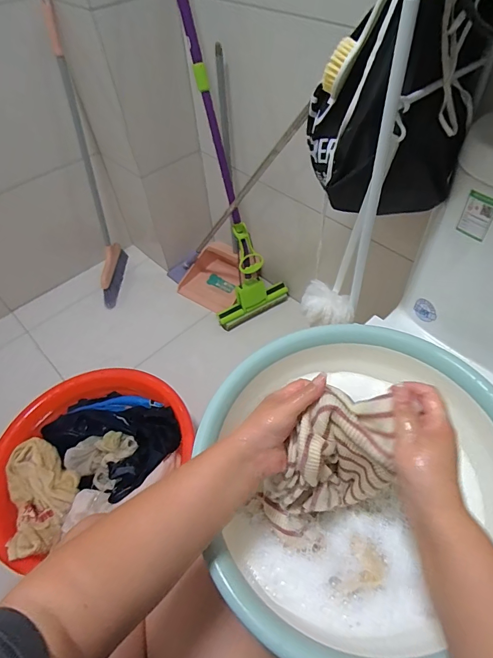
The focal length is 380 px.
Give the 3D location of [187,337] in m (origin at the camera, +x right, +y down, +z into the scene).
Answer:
(-0.207, 0.030, 1.324)

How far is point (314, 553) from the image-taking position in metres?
0.431

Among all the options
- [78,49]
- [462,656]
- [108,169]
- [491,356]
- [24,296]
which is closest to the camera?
[462,656]

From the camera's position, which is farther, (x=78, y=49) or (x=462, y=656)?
(x=78, y=49)

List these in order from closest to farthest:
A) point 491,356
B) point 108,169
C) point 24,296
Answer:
point 491,356, point 108,169, point 24,296

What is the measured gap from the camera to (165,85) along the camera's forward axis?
47.09 inches

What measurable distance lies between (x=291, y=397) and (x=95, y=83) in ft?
4.279

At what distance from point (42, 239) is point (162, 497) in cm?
144.6

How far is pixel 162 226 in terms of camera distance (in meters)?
1.411

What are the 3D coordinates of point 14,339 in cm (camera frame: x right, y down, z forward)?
(-86.9, 4.0, 142.7)

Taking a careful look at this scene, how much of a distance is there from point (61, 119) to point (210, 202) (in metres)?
0.576

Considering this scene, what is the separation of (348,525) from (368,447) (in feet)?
0.481

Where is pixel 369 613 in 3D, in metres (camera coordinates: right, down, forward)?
(0.132, 0.305, 0.396)

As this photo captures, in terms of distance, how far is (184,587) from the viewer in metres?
0.483

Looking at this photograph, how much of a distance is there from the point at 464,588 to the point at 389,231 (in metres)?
0.800

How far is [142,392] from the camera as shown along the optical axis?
102.3 cm

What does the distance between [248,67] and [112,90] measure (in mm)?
401

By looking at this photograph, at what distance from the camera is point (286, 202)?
4.369 feet

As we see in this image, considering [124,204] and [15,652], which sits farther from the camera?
[124,204]

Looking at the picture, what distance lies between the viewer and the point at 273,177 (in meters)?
1.285

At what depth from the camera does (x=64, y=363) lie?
1369 mm

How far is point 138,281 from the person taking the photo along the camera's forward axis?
1.498 metres

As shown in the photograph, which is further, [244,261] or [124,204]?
[124,204]
